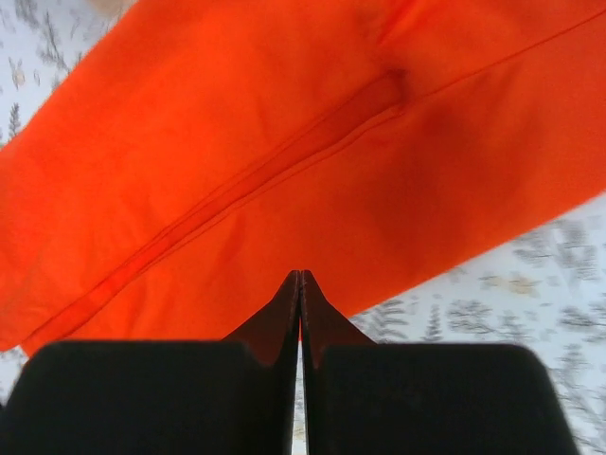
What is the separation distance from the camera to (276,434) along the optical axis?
6.2 cm

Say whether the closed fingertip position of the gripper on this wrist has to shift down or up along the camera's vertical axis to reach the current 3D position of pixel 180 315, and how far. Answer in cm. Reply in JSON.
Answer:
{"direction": "down", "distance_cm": 3.8}

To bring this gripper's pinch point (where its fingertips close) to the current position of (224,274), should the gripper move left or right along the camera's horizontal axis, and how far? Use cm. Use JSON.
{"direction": "left", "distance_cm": 5.0}

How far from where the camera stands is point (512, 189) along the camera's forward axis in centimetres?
18.5

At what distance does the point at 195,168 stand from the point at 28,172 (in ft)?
0.438

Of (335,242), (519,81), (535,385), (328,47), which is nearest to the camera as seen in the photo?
(535,385)

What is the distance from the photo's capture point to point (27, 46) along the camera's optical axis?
0.804 ft

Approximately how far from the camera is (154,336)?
0.264 meters

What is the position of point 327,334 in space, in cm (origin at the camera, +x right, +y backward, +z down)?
(0.5, -8.4, 2.3)

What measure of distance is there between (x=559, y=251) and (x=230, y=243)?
0.188 m

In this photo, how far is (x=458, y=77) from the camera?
0.178m

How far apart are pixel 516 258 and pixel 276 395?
0.198 metres

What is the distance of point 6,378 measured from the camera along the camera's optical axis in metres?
0.333

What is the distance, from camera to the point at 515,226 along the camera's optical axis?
7.48 inches

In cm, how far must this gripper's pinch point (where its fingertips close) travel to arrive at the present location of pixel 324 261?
7.4

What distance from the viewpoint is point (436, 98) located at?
18.4 centimetres

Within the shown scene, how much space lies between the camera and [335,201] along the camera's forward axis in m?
0.213

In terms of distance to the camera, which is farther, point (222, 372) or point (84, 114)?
point (84, 114)

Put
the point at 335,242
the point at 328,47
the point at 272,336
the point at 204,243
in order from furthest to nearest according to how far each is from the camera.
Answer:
the point at 204,243, the point at 335,242, the point at 328,47, the point at 272,336

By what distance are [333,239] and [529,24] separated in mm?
139

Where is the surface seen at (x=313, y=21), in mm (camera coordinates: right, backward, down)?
(5, -192, -109)

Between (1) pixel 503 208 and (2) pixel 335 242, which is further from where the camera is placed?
(2) pixel 335 242

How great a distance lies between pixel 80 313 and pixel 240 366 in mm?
297

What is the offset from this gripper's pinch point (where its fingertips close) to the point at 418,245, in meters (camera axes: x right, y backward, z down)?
(0.065, -0.056, -0.011)

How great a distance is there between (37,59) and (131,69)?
0.076 metres

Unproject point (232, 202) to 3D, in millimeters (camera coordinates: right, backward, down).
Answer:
(-43, -228, -18)

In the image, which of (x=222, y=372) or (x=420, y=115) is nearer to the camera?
(x=222, y=372)
